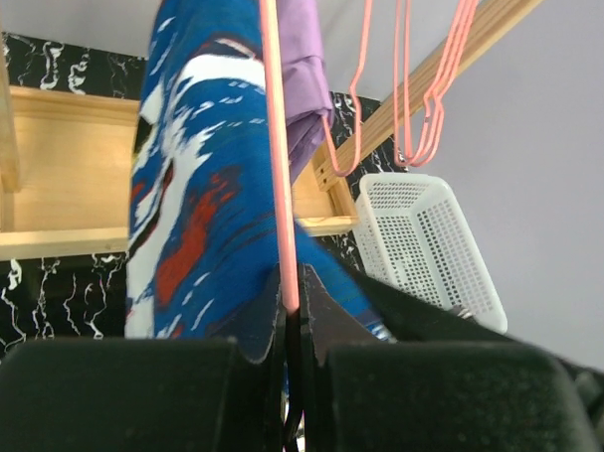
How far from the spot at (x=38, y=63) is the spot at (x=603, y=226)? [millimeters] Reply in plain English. As the crow flies, the spot at (x=603, y=226) to the spot at (x=38, y=63) is 984 millimetres.
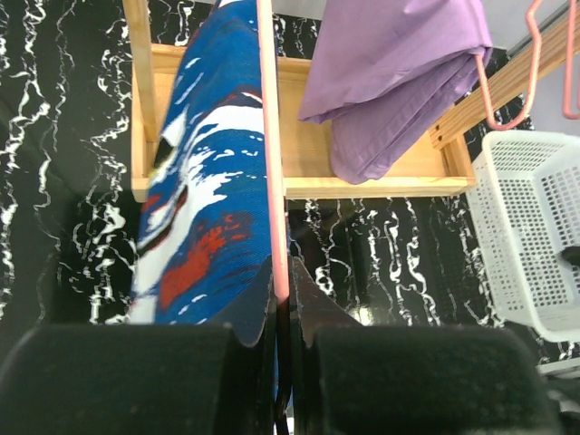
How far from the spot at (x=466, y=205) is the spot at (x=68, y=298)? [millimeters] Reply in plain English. As the crow flies, the spot at (x=68, y=298) to the spot at (x=466, y=205) is 670 millimetres.
